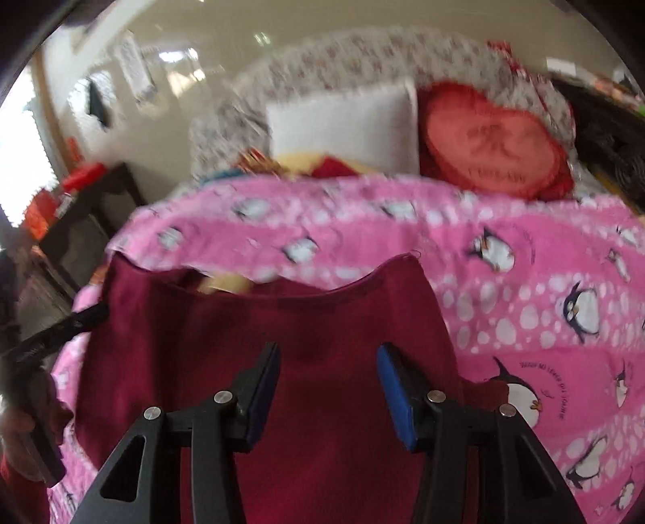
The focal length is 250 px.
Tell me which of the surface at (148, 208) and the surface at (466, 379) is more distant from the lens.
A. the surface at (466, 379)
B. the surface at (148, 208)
B.
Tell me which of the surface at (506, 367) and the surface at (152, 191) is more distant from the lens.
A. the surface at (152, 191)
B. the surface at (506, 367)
A.
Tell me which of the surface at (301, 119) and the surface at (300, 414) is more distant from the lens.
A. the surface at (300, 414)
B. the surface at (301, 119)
B.
